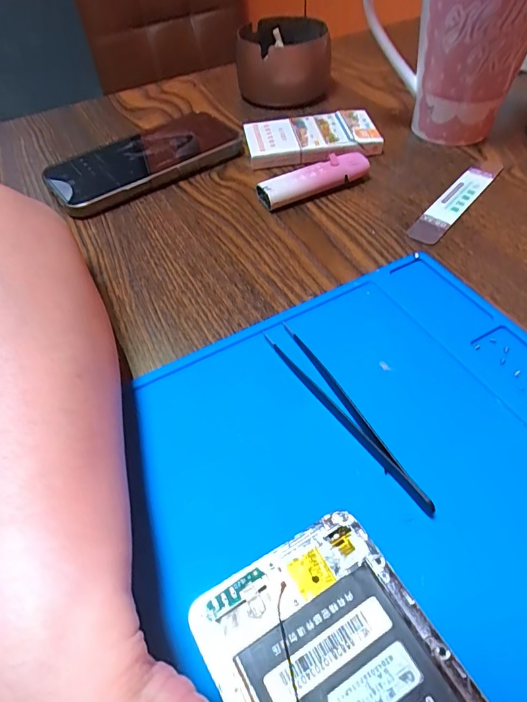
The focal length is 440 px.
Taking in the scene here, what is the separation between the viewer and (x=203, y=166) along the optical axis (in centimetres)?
34.8

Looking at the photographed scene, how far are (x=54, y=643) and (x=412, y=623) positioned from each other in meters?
0.11

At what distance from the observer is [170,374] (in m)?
0.23

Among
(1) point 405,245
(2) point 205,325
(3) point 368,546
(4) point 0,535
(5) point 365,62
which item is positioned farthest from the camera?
(5) point 365,62

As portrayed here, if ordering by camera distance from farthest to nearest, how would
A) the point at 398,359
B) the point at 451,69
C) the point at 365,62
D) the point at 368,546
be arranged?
the point at 365,62 > the point at 451,69 > the point at 398,359 > the point at 368,546

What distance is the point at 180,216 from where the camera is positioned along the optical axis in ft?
1.02

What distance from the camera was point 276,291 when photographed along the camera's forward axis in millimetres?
262

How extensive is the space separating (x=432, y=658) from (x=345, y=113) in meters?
0.37

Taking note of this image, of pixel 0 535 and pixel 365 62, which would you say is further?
pixel 365 62

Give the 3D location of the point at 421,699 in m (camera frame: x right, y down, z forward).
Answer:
(0.050, 0.109, 0.138)

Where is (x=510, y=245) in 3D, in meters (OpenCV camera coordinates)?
(0.154, -0.066, 0.275)

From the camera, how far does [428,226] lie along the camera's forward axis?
289mm

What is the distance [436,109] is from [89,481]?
35.6 cm

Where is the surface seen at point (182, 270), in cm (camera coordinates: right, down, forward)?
(-5.1, -5.1, 27.7)

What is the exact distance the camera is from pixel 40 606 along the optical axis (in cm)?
11.5

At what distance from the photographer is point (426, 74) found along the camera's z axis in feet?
1.08

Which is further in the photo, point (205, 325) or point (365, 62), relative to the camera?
point (365, 62)

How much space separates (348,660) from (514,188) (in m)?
0.32

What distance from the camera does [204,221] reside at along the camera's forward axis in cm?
31.0

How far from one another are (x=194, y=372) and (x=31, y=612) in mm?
131

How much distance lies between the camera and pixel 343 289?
0.25m

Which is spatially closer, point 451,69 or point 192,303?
point 192,303

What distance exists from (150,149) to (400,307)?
0.795 feet
